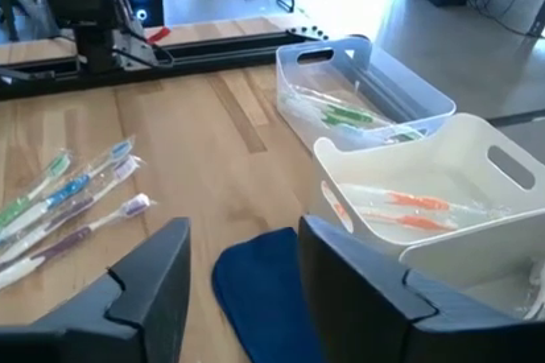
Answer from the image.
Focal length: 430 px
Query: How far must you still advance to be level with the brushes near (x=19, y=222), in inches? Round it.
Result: Something like 11 in.
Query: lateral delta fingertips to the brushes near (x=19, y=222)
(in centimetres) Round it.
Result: Around 20 cm left.
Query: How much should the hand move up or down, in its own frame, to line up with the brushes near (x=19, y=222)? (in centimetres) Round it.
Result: Move 15 cm down.
